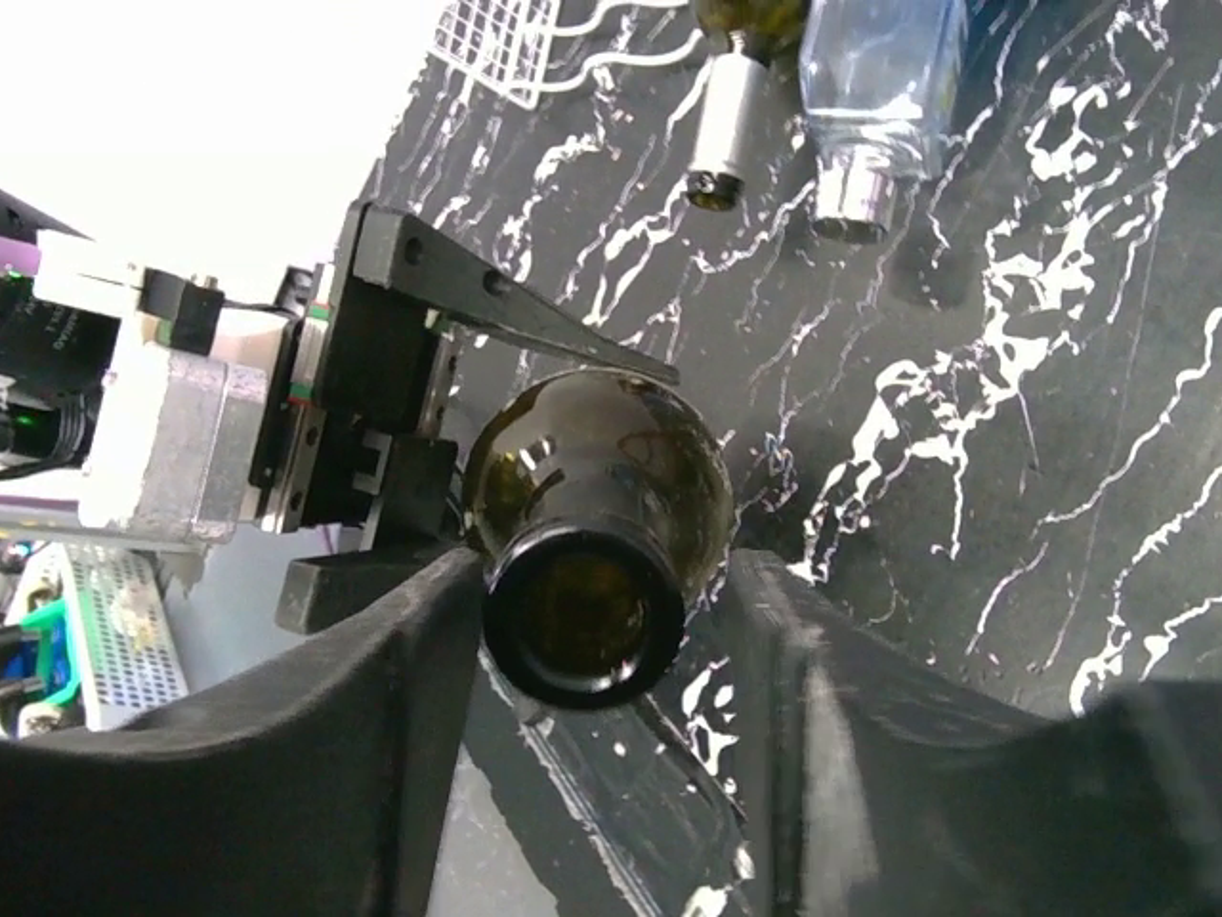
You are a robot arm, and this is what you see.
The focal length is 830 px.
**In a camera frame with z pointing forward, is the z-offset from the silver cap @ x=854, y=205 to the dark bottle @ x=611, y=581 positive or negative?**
negative

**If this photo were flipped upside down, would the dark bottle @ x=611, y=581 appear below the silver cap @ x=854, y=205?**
no

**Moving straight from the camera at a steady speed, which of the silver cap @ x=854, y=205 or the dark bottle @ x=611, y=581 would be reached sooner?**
the dark bottle

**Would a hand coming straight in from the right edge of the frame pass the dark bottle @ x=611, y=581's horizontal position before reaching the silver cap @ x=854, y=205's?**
no

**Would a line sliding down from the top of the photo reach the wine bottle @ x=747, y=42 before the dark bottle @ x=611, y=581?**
yes

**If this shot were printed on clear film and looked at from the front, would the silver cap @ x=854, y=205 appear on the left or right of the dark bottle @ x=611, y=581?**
right

